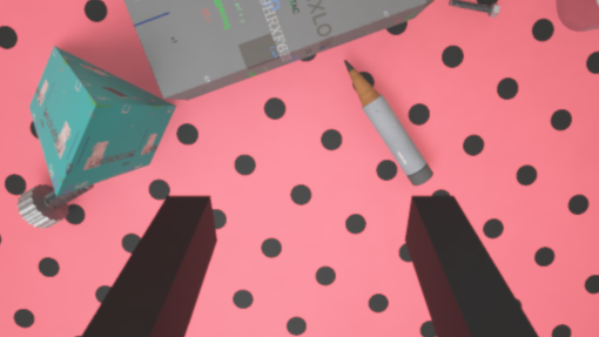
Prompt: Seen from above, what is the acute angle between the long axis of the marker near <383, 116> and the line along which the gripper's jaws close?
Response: 55°

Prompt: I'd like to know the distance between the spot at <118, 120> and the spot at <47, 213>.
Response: 4.4 inches

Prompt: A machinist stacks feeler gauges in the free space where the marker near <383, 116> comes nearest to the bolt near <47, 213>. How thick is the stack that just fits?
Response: 7.6 inches

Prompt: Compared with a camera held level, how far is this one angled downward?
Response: 81°

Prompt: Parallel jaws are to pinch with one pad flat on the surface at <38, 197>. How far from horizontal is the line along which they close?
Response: 3°

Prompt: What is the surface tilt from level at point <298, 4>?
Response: 0°

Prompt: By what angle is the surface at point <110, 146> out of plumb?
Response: 0°

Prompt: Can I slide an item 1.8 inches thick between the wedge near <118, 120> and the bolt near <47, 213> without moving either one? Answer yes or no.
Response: no

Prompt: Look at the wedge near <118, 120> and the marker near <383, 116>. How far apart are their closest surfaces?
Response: 4.8 inches

